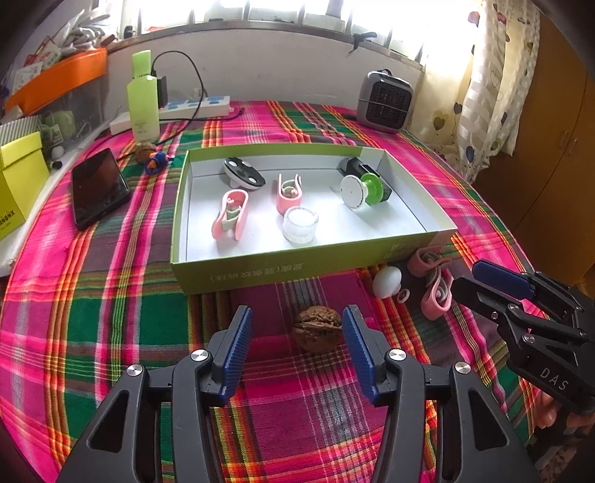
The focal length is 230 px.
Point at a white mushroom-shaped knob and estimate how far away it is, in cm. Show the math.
Position in the image: (387, 282)
Edges: (387, 266), (387, 298)
Apparent span = 298 - 266 = 32 px
True span: about 2.3 cm
Depth = focal length * true span / apparent span = 230 * 2.3 / 32 = 16.5 cm
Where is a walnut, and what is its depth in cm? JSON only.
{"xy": [316, 331], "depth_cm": 12.2}
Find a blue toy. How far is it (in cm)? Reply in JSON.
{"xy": [154, 159], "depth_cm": 21.3}
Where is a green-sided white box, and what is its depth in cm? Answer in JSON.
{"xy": [297, 271], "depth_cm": 15.4}
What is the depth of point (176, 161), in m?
0.240
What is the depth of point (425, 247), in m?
0.184
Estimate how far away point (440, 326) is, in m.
0.155
